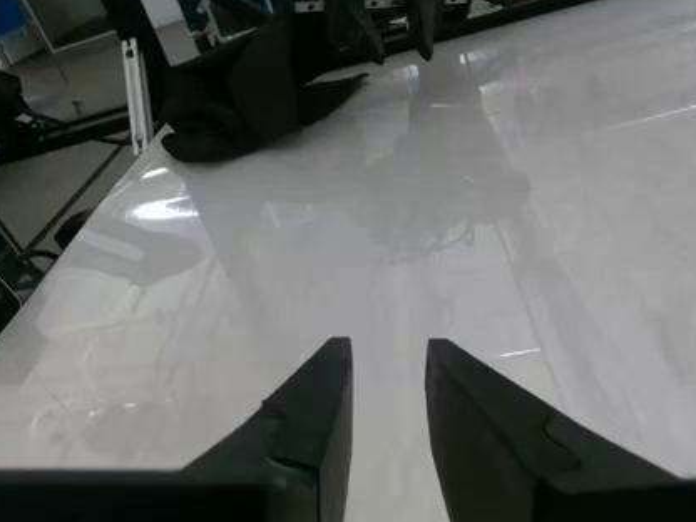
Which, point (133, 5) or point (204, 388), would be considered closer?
point (204, 388)

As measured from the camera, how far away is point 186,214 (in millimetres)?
476

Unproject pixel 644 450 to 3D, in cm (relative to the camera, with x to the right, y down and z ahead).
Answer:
(10.9, 7.0, 19.7)

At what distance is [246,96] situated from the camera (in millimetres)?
508

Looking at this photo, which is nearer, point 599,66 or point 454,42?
point 599,66

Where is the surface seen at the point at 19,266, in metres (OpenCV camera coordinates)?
(-0.261, 0.005, 0.424)

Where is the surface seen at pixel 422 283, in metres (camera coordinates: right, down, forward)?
(0.043, 0.013, 0.311)

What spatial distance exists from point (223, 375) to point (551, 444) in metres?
0.248

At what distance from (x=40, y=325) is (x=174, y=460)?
19.9 cm

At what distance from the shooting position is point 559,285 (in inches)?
11.01

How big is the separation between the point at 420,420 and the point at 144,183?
1.457 feet

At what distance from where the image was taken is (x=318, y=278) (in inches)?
13.50

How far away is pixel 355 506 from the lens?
21.0 centimetres

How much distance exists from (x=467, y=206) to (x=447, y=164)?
6.9 centimetres

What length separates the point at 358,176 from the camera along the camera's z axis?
44.7cm

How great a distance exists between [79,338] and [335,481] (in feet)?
1.112

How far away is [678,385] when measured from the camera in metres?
0.215

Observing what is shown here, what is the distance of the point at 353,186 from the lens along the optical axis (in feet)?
1.419

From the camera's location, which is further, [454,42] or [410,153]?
[454,42]

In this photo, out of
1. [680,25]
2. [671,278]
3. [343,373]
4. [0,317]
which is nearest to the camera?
[343,373]

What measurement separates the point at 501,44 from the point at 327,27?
0.236 meters

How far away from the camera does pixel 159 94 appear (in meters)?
0.701

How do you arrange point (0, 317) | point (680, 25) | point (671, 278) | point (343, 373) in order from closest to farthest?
point (343, 373) < point (671, 278) < point (0, 317) < point (680, 25)
